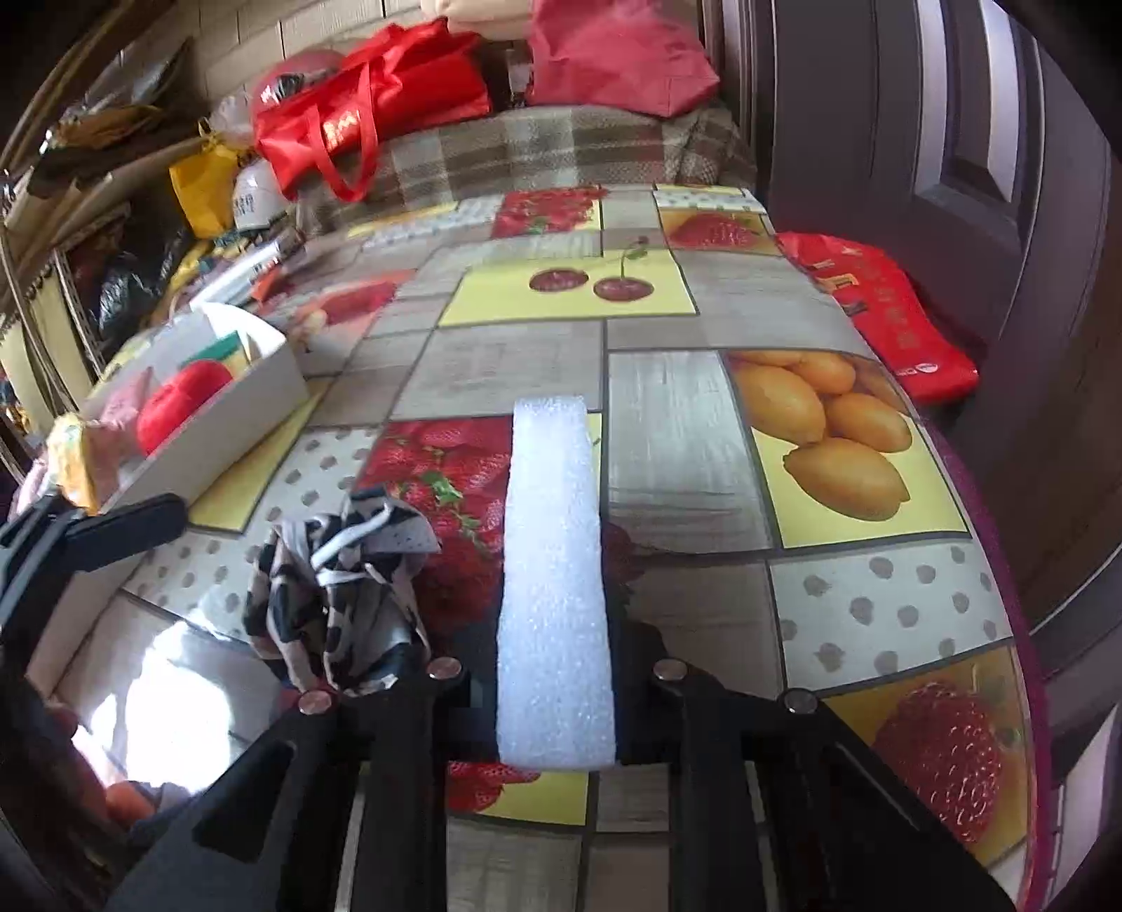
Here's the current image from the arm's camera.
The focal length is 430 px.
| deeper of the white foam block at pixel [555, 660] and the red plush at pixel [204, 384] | the red plush |
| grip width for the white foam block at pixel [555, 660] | 1.9 centimetres |
